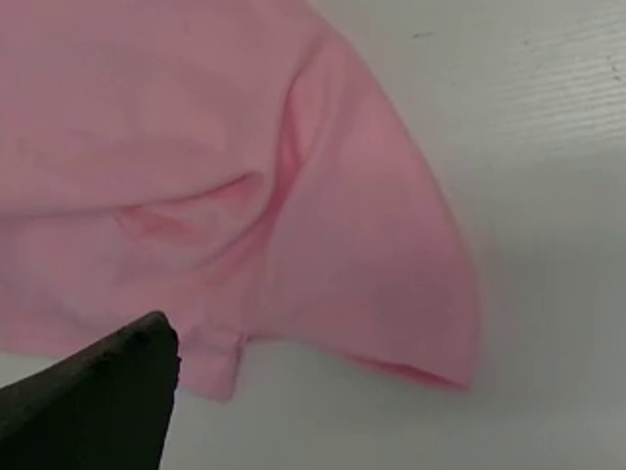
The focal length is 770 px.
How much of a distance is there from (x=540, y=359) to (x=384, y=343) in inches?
3.16

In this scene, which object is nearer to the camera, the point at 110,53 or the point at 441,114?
the point at 441,114

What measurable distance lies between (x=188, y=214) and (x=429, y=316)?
0.449 feet

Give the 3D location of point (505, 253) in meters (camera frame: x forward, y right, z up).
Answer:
(0.382, 0.096, -0.010)

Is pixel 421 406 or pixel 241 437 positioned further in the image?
pixel 241 437

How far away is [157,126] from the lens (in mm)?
419

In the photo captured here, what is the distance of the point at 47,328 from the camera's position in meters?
0.47

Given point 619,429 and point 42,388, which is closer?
point 42,388

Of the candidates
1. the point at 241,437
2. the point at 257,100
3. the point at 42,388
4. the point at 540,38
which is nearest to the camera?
the point at 42,388

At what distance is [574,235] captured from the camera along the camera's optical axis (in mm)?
370

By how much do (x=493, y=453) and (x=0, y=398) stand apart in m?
0.34

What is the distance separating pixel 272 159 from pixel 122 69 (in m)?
0.10

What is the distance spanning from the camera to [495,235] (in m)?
0.38

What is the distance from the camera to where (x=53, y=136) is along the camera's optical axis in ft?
1.44

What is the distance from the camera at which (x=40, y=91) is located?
0.44 metres

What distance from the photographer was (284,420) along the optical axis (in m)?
0.44

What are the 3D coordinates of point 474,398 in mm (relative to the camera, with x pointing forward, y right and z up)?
(399, 83, -85)

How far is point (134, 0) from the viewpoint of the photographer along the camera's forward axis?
419 mm

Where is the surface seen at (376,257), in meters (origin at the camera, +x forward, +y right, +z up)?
(0.394, 0.032, -0.012)

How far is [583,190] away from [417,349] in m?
0.11

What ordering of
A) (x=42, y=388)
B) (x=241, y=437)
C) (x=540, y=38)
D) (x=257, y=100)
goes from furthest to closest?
(x=241, y=437)
(x=257, y=100)
(x=540, y=38)
(x=42, y=388)

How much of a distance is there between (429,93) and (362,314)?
115 millimetres

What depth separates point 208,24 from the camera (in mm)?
407
